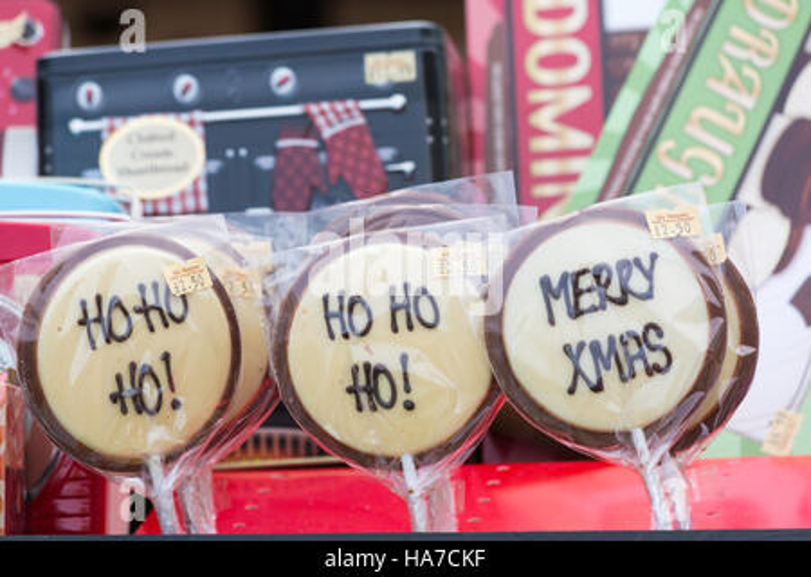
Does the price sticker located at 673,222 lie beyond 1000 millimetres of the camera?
No
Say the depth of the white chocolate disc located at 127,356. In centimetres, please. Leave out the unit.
53.1
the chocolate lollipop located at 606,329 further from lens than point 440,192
No
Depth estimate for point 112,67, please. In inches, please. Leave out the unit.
30.7
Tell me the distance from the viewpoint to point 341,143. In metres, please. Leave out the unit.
0.749
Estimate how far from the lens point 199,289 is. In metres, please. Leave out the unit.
0.538
